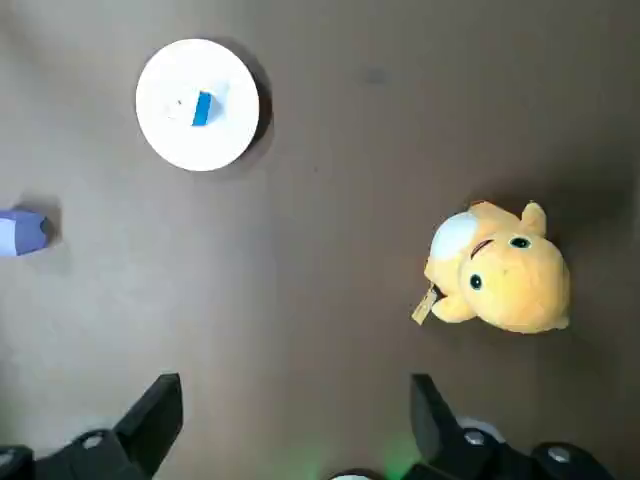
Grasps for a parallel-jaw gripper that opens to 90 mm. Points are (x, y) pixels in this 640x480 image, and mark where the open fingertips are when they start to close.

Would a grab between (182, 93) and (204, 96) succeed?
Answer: No

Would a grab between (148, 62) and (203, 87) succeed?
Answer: No

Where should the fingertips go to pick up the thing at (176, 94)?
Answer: [[184, 133], [198, 79]]

